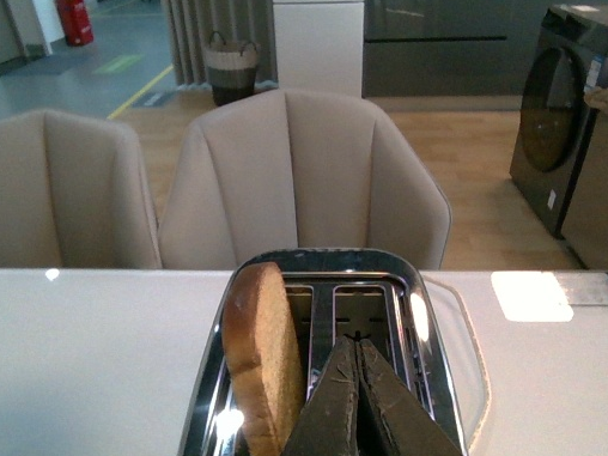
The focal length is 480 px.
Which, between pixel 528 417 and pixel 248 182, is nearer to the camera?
pixel 528 417

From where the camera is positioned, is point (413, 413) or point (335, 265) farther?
point (335, 265)

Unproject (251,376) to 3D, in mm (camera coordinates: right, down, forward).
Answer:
(-27, 78, 246)

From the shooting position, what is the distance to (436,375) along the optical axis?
10.91 inches

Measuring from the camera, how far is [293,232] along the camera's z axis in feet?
2.928

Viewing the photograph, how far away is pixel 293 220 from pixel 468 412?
499 mm

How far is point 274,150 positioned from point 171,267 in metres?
0.275

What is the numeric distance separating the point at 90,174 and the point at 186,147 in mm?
165

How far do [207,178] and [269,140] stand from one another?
5.17 inches

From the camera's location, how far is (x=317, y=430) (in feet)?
0.228

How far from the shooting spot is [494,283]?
2.127 feet

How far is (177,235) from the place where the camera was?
0.769m

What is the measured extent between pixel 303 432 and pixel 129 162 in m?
0.773

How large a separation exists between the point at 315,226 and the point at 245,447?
0.655 meters

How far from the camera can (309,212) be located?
88.9 centimetres

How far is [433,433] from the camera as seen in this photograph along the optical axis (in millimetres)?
69

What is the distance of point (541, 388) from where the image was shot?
49.6 centimetres

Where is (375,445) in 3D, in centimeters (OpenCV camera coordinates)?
(1.2, 3.6, 7.6)

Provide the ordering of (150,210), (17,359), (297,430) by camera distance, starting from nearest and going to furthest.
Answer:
(297,430), (17,359), (150,210)

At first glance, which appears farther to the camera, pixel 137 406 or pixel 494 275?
pixel 494 275

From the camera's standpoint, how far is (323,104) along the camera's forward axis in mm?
858

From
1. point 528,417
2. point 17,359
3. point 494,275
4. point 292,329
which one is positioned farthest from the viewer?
point 494,275

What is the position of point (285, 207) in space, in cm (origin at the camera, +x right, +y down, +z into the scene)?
(-3.4, -3.7, 87.9)
